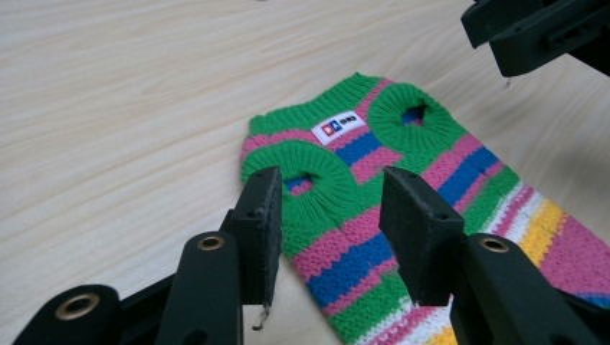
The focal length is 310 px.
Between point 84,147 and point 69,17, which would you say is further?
point 69,17

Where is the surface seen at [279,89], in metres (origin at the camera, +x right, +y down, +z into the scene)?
(-0.019, -0.062, 0.235)

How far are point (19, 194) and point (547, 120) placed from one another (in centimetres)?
37.4

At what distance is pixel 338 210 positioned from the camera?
16.9 cm

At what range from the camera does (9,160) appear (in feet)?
0.551

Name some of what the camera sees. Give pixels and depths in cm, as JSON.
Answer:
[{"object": "sweater", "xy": [346, 154], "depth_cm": 19.8}]

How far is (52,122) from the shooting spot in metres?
0.186

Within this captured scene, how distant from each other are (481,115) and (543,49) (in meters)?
0.109

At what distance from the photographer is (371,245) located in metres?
0.162

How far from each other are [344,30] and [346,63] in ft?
0.174

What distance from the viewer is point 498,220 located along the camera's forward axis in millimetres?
186

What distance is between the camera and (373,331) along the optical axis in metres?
0.139

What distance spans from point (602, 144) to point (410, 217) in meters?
0.284

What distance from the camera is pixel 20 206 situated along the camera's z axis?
15.5 centimetres

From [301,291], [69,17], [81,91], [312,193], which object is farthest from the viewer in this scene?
[69,17]

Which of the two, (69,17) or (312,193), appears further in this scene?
(69,17)

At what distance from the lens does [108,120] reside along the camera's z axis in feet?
0.636

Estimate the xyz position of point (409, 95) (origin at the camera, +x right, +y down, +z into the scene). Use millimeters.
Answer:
(77, -57, 230)
